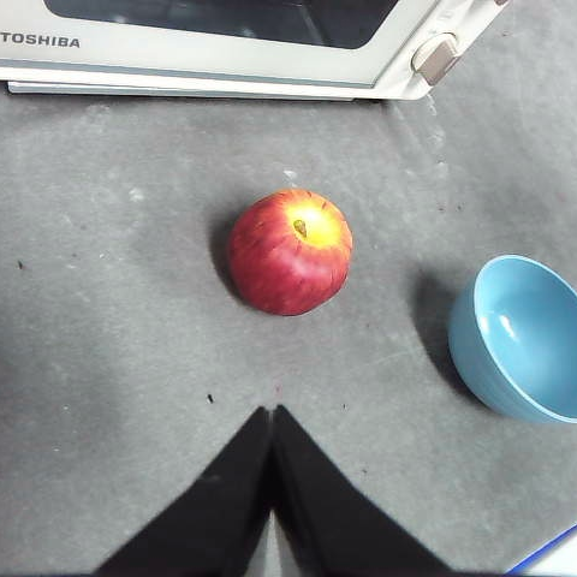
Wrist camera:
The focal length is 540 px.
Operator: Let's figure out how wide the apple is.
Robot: ~7.5 centimeters
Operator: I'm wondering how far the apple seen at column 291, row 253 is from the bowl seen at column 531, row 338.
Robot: ~23.5 centimeters
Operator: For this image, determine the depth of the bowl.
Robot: ~42.5 centimeters
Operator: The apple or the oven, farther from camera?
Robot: The oven
